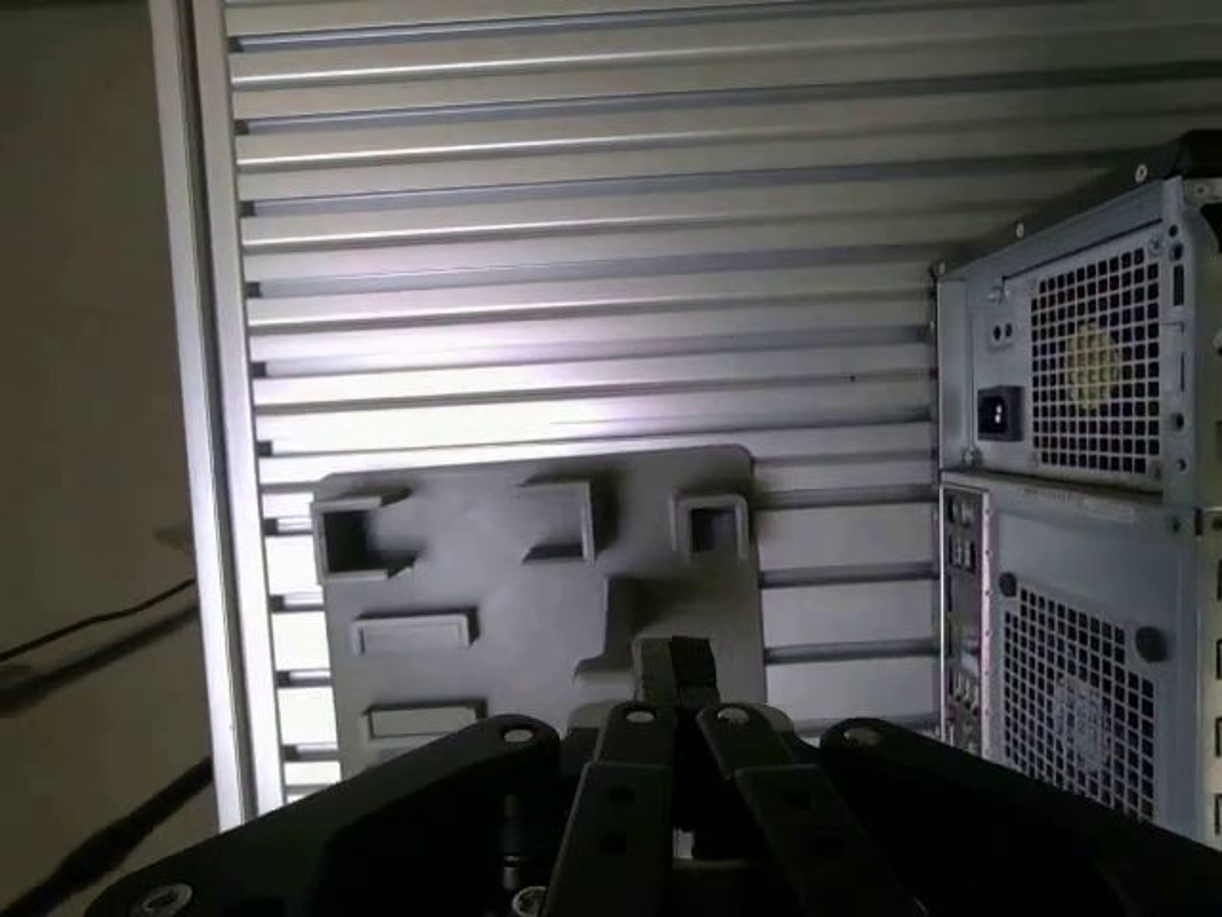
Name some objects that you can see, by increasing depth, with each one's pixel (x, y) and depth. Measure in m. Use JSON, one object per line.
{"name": "computer tower", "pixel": [1079, 341], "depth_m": 0.274}
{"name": "gray plastic board", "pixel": [455, 597], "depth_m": 0.375}

